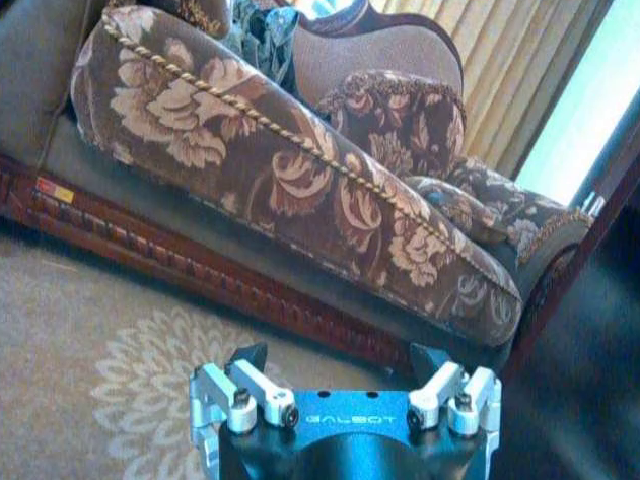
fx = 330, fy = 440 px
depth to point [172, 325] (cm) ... 76
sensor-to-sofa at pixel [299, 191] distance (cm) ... 70
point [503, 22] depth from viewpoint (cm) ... 252
